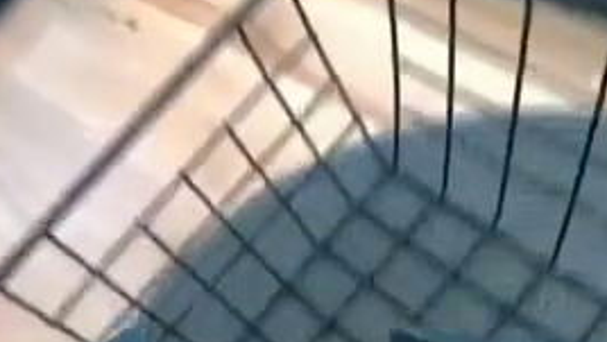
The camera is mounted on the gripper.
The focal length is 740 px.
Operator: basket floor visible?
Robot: yes
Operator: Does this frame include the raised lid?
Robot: no
